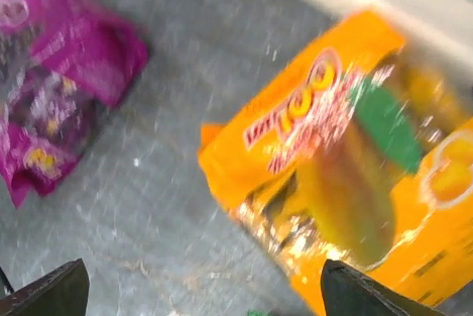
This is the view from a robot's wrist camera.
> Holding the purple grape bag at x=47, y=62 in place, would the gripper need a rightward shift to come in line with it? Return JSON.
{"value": false}
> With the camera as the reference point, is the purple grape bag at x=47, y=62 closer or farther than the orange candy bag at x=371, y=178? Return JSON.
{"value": "farther"}
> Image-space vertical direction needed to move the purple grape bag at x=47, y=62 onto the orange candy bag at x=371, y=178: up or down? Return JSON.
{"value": "down"}
